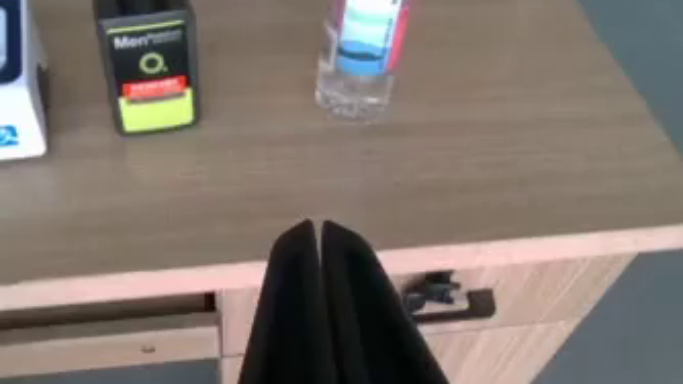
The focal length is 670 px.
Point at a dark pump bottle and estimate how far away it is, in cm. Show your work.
Position in the image: (142, 11)
Endpoints: (101, 41), (193, 25)
Span in the image = sqrt((193 - 101)^2 + (41 - 25)^2) = 93 px
Physical span: about 6.0 cm
Depth = focal length * physical span / span in the image = 670 * 6.0 / 93 = 43.2 cm
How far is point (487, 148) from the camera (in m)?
0.519
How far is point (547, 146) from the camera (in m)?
0.524
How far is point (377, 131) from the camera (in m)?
0.523
